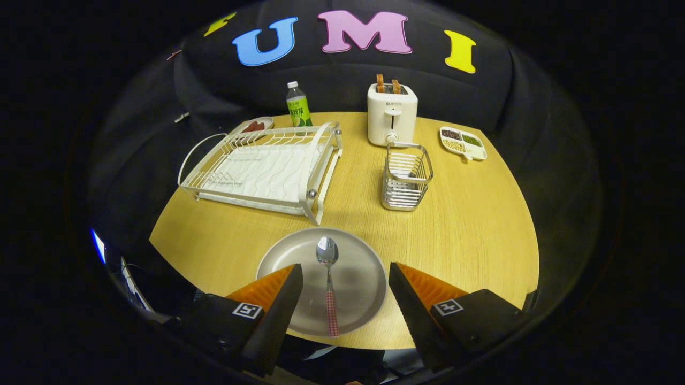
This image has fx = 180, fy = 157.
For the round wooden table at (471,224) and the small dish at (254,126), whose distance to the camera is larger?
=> the small dish
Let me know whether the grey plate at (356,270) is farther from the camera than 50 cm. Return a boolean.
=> false
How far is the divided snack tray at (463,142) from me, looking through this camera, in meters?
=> 0.414 m
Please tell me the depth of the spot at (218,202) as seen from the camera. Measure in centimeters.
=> 36.0 cm
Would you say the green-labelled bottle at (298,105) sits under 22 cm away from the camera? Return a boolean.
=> false
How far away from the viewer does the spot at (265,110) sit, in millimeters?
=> 668 mm
